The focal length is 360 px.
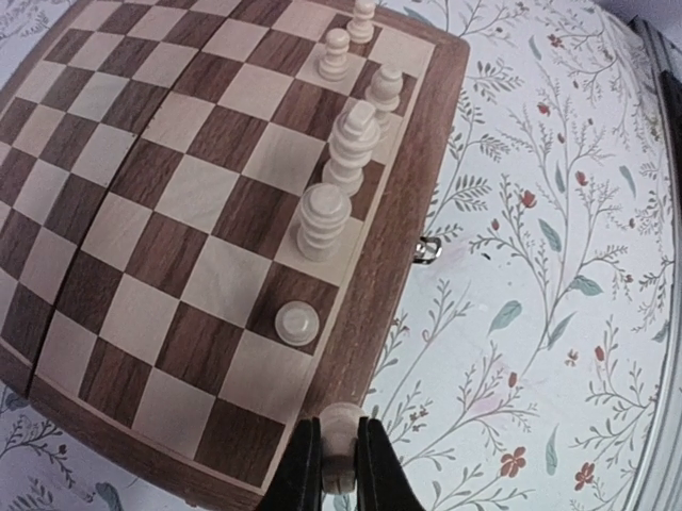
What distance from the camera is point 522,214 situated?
0.196 meters

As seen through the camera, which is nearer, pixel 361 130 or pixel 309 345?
pixel 361 130

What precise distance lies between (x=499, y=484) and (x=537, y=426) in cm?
3.9

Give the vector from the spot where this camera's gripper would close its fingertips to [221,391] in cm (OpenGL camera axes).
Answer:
(-4.7, -0.5, -4.0)

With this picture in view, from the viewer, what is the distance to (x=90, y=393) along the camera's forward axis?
0.409 ft

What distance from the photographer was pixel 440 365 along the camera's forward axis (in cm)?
17.0

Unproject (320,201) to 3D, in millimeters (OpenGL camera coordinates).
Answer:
(-5, 14, -107)

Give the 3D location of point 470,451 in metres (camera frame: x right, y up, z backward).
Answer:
(0.069, -0.104, -0.160)

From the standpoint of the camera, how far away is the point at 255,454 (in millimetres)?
129

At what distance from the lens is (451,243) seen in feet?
0.612

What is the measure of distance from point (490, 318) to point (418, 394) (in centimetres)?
5.5

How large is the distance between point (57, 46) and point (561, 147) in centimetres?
35.4

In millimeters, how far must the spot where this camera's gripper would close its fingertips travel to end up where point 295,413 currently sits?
47

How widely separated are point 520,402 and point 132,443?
192mm

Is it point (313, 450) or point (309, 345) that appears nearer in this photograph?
point (313, 450)

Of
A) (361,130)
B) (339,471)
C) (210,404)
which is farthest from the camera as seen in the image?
(210,404)

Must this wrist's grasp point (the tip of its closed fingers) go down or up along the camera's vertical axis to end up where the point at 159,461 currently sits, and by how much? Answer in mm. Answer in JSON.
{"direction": "down", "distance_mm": 37}

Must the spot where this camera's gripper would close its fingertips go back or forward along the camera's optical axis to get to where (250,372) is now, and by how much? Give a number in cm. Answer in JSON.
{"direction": "forward", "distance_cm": 4.3}

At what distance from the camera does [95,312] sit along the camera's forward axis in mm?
134

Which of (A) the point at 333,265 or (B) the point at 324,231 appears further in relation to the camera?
(A) the point at 333,265

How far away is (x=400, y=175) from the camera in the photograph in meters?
0.166

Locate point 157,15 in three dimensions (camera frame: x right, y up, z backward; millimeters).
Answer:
(-114, 148, -177)

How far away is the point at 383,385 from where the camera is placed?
6.50 inches

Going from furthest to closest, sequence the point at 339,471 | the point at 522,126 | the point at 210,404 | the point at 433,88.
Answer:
the point at 522,126 > the point at 433,88 > the point at 210,404 > the point at 339,471

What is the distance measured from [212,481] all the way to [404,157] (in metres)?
0.169

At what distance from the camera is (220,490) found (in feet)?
0.402

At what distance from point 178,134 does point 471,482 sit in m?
0.231
